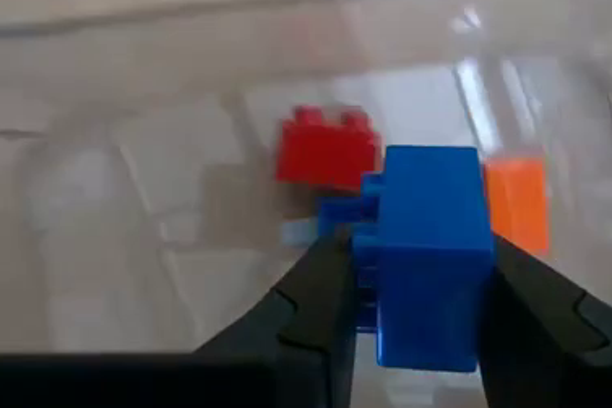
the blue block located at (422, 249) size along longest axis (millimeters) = 43
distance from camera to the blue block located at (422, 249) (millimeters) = 83
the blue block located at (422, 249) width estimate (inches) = 0.9
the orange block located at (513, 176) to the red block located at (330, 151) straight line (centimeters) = 6.2
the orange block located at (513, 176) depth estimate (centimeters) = 17.1
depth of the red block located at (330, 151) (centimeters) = 18.3
